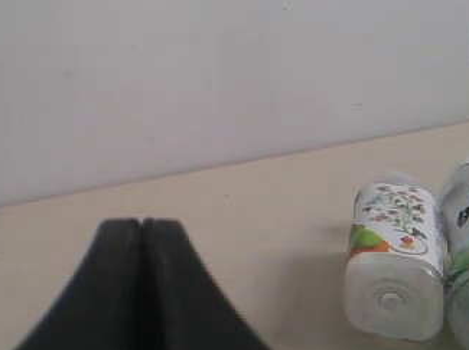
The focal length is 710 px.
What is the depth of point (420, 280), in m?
0.453
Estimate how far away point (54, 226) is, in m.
0.670
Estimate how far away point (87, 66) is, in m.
0.699
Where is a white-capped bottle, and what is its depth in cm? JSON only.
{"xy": [394, 275], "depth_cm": 45.8}
